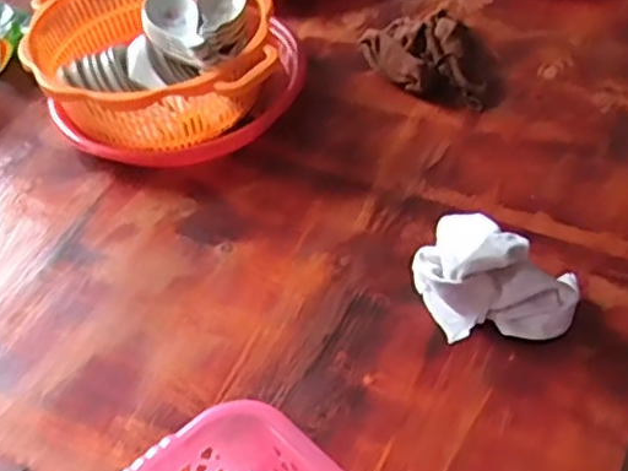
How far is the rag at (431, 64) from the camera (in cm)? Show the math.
Opposite edges: (360, 51), (475, 51)
Actual size ≈ 10.9 cm
Size in pixels = 475 - 360 = 115 px
Focal length ≈ 770 px
Depth = focal length · actual size / size in pixels = 770 · 10.9 / 115 = 73.0 cm
